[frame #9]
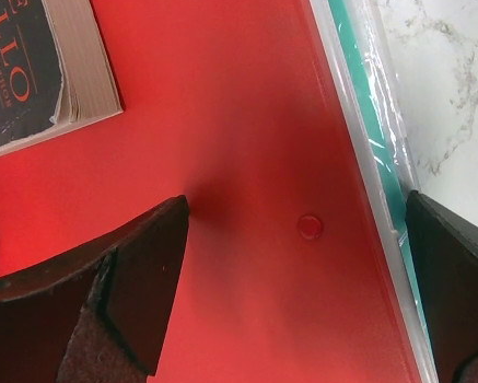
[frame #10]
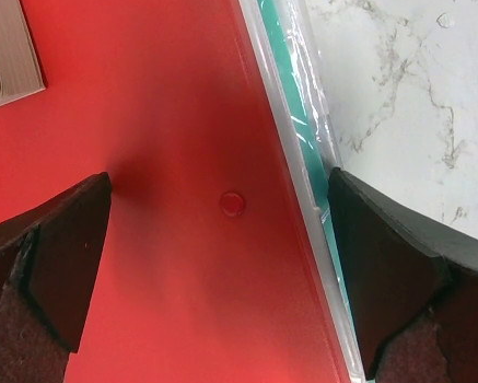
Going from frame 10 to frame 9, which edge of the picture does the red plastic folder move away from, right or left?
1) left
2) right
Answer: 1) left
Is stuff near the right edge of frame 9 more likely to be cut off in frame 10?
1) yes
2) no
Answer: 2) no
